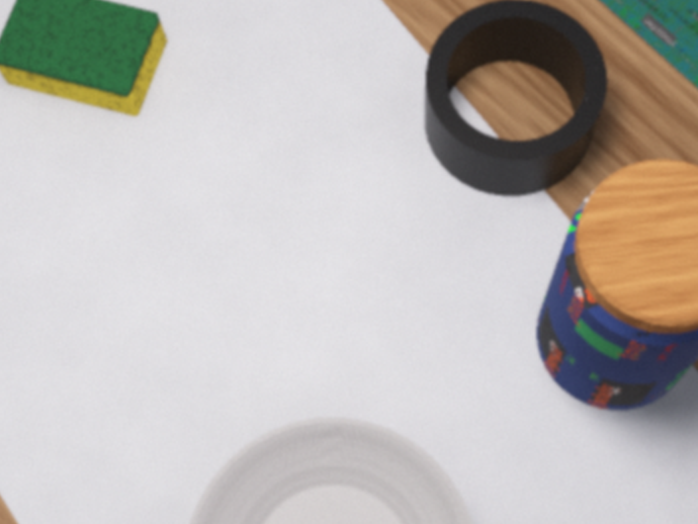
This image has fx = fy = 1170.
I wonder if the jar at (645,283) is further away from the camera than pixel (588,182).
No
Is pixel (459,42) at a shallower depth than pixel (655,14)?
Yes
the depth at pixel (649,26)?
I'd estimate 173.2 cm.
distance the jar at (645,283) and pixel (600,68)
Best guess: 18.8 cm.
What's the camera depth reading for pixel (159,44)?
It's 70.2 cm away.
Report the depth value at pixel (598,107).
Somewhere near 63.6 cm.
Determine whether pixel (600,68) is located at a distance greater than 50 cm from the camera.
Yes
